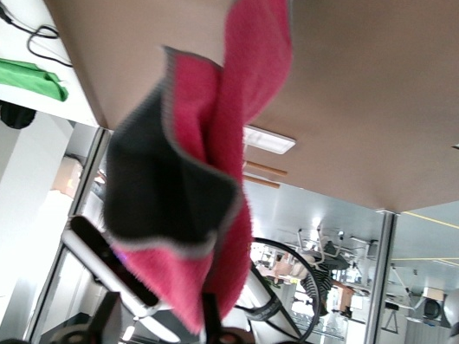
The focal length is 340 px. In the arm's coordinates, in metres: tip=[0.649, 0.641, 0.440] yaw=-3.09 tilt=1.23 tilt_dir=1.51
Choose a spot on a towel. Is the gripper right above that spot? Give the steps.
Towel: at (177, 210)
Spot straight below the gripper: above the image
Gap right in the image ≈ -0.008 m
Gap up in the image ≈ -0.011 m
Image right, in the arm's axes = (cos(yaw), sin(yaw)) = (cos(-3.09), sin(-3.09)) = (-0.999, -0.052)
Image up, in the arm's axes = (-sin(yaw), cos(yaw)) = (0.052, -0.999)
Move = gap right · image right + gap up · image up = -0.008 · (-0.999, -0.052) + (-0.011) · (0.052, -0.999) = (0.007, 0.011) m
New position = tip + move = (0.649, 0.641) + (0.007, 0.011) = (0.656, 0.652) m
Length of the move = √(0.007² + 0.011²) = 0.013 m
Lined up (within 0.02 m)? 0.013 < 0.02, so yes
